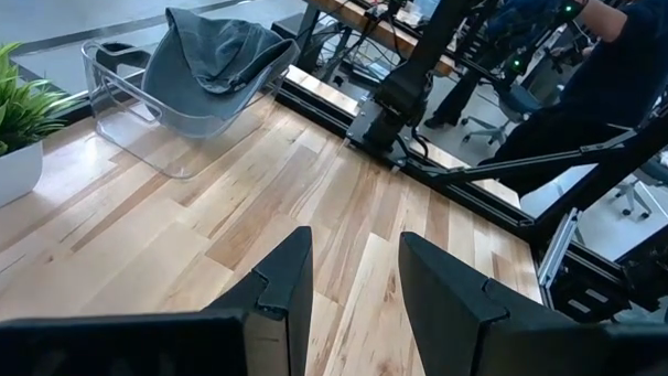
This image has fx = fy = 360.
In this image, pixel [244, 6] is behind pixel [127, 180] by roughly 3.1 meters.
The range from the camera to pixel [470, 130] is 3.5 meters.
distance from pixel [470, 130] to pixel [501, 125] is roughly 0.4 meters
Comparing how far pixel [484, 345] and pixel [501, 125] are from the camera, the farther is pixel [501, 125].
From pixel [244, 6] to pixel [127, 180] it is 3.7 meters.
